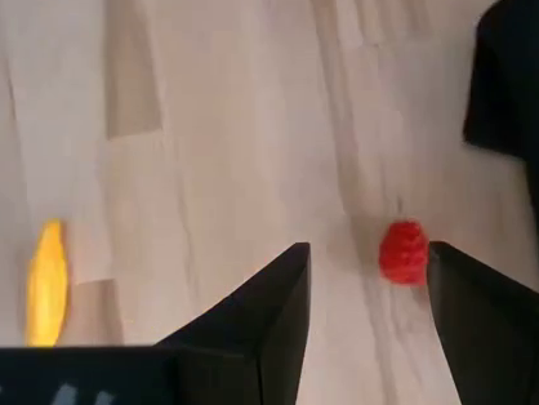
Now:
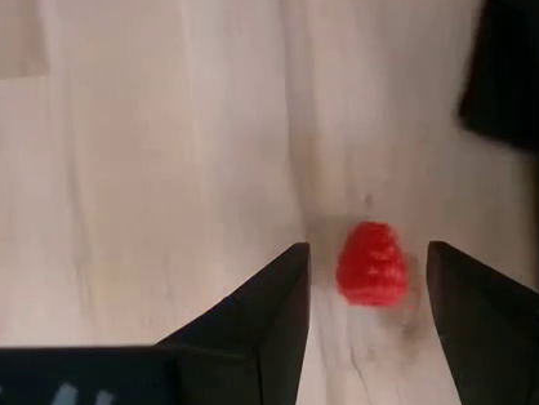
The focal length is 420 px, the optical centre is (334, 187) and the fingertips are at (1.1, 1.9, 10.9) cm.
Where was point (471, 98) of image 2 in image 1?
[471, 120]
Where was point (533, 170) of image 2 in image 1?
[524, 173]
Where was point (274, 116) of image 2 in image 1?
[323, 147]
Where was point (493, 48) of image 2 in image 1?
[483, 82]
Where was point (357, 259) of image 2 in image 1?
[393, 248]
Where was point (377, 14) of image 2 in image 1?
[396, 65]
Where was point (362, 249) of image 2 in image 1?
[396, 240]
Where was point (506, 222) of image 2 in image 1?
[508, 215]
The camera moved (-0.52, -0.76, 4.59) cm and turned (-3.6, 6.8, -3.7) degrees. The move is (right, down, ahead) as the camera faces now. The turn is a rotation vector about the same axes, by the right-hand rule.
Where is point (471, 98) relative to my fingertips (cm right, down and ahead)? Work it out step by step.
Match in image 1: (471, 120)
Lens distortion: small
Without the rotation = (471, 120) rotated by (3.6, -6.8, 3.7) degrees = (424, 102)
Disparity in x = 424 - 471 = -47 px
Pixels from centre = 424 - 334 = 90 px
Depth = (focal length × move right - pixels from centre × move ahead) / disparity = (420 × (-0.52) - 90 × 4.59) / (-47) = (-218.4 - 413.1) / (-47) = -631.5 / (-47) = 13.4 cm
Right of the camera = (x - centre x) × depth / focal length = (471 - 334) × 13.4 / 420 = 4.4 cm
Down from the camera = (y - centre y) × depth / focal length = (98 - 187) × 13.4 / 420 = -2.8 cm
Offset = (right, down, depth) - fingertips = (4.4, -2.8, 13.4) - (1.1, 1.9, 10.9) = (3.3, -4.7, 2.5) cm
Would closing now pinch that exact spot? no
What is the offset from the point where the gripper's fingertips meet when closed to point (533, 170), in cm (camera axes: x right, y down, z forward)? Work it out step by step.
Match in image 1: (524, 173)
Lens distortion: small
Without the rotation = (524, 173) rotated by (3.6, -6.8, 3.7) degrees = (469, 158)
Disparity in x = 469 - 533 = -64 px
Pixels from centre = 469 - 334 = 135 px
Depth = (focal length × move right - pixels from centre × move ahead) / disparity = (420 × (-0.52) - 135 × 4.59) / (-64) = (-218.4 - 619.65) / (-64) = -838.05 / (-64) = 13.1 cm
Right of the camera = (x - centre x) × depth / focal length = (533 - 334) × 13.1 / 420 = 6.2 cm
Down from the camera = (y - centre y) × depth / focal length = (170 - 187) × 13.1 / 420 = -0.5 cm
Offset = (right, down, depth) - fingertips = (6.2, -0.5, 13.1) - (1.1, 1.9, 10.9) = (5.1, -2.4, 2.2) cm
Would closing now pinch that exact spot? no
